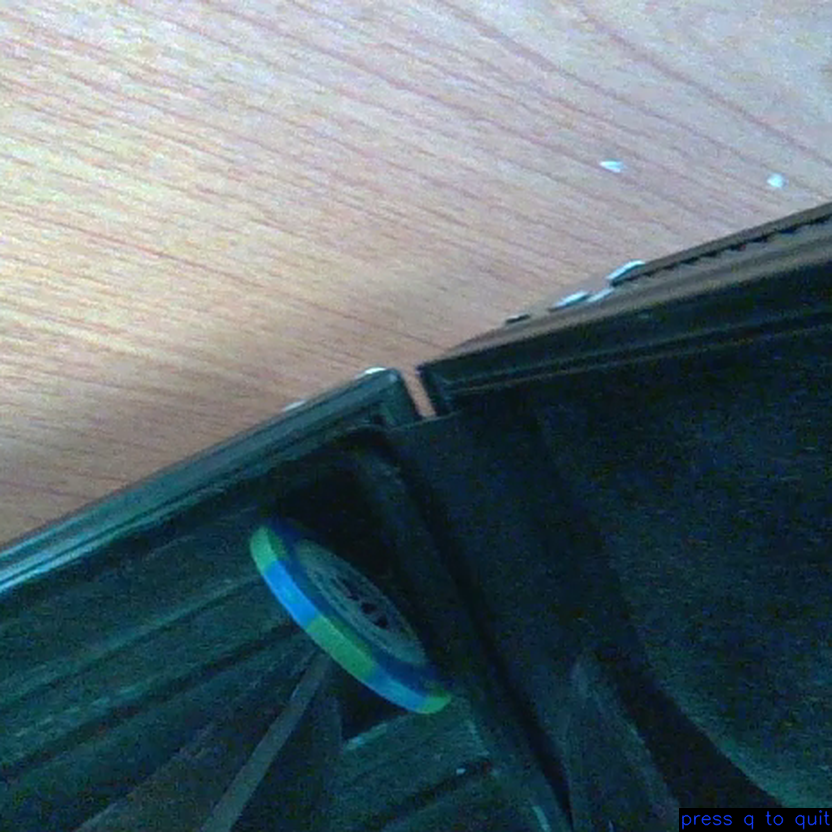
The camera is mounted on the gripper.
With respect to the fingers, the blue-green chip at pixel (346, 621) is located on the left.
